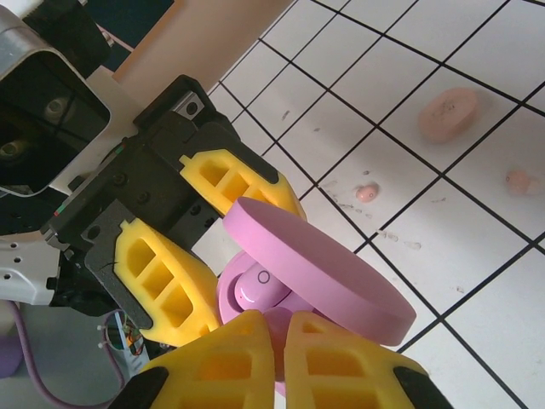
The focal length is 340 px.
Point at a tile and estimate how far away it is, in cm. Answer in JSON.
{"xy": [402, 123], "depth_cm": 38.5}
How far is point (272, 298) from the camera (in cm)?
10.6
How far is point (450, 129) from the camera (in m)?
0.333
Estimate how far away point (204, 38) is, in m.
0.609
